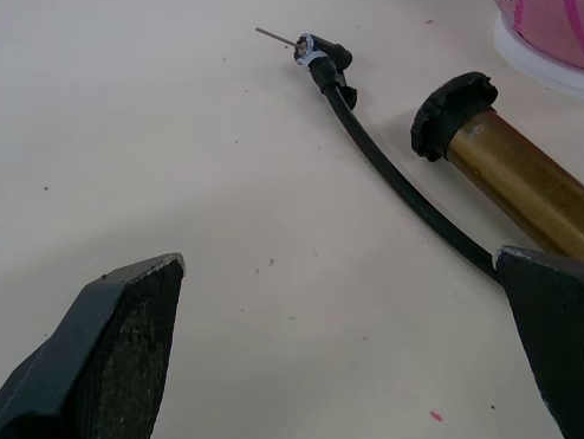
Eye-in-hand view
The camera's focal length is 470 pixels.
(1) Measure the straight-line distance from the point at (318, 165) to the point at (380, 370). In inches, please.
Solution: 3.7 in
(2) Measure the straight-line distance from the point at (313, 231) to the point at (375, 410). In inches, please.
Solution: 2.8 in
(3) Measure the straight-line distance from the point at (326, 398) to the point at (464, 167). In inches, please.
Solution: 4.5 in
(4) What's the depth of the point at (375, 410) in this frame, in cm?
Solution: 13.8 cm
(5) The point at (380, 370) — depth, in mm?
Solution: 146 mm
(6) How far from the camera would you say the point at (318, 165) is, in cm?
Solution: 20.8 cm
